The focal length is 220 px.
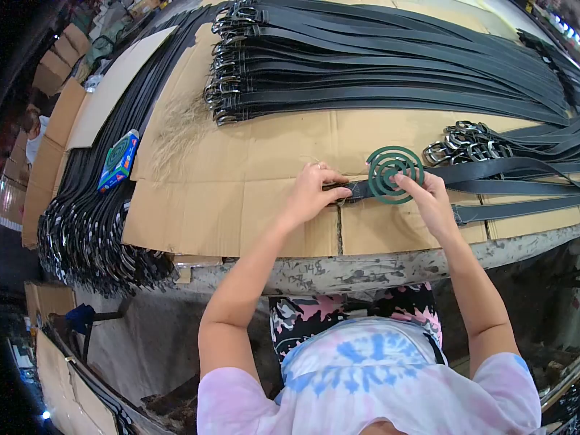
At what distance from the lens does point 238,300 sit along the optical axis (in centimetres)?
30.5

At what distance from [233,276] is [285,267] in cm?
10.6

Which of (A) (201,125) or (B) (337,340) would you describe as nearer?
(B) (337,340)

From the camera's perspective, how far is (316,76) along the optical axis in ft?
1.330

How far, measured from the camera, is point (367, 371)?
236mm

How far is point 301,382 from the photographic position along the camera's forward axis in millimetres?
238

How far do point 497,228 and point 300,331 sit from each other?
1.511ft

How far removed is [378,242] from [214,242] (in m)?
0.299

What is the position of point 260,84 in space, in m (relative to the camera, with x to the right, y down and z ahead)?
(-0.073, -0.287, 0.422)

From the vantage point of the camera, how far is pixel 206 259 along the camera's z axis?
0.419m

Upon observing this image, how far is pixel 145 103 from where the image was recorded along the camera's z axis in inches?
20.82

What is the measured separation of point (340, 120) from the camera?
1.432 feet

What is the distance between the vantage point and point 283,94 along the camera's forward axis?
0.425 meters

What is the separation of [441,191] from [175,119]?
0.577 m

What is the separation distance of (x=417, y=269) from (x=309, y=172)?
0.246 metres

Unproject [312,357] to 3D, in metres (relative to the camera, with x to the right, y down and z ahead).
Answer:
(0.031, 0.240, 0.325)

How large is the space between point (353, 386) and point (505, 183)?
1.548ft

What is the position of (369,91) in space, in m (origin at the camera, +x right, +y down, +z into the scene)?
(0.162, -0.271, 0.400)

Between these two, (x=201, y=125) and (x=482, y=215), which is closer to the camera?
(x=482, y=215)

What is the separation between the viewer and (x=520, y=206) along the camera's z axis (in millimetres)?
298
